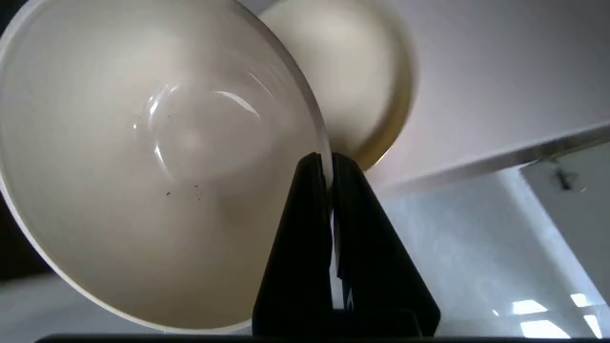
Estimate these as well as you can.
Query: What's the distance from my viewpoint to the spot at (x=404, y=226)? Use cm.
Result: approximately 62.2 centimeters
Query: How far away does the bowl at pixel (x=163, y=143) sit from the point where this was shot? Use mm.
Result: approximately 191 millimeters
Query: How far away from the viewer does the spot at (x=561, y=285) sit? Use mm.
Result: approximately 522 millimeters
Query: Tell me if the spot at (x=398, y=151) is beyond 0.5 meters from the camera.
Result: no
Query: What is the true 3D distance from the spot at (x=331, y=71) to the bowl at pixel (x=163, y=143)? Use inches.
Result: approximately 5.3 inches
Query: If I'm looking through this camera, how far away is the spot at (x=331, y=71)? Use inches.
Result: approximately 9.6 inches
